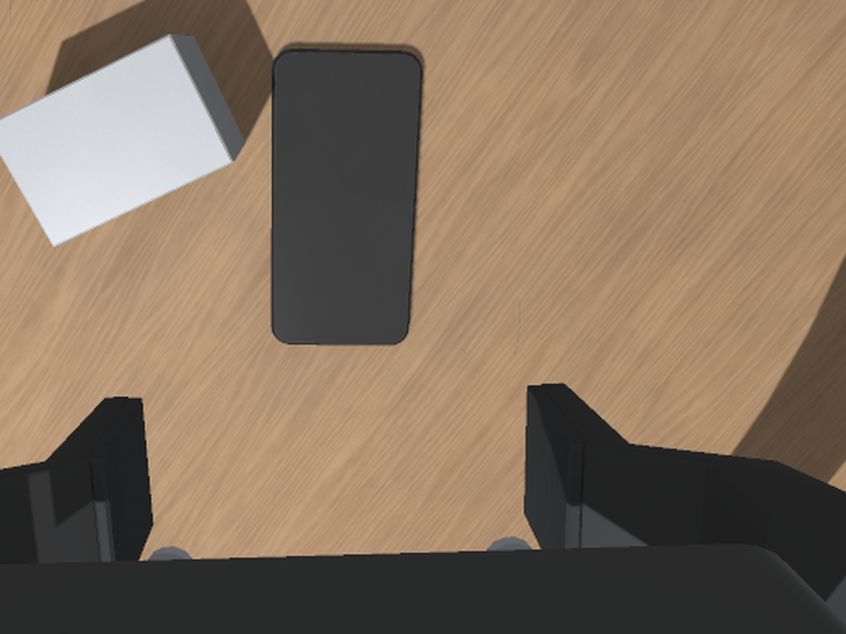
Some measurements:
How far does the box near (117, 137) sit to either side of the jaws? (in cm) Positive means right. -8.5
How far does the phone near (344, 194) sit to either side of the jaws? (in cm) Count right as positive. +0.8
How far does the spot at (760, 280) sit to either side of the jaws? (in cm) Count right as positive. +22.6
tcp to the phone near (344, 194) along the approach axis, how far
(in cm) 26.3
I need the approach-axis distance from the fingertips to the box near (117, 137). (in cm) 19.8
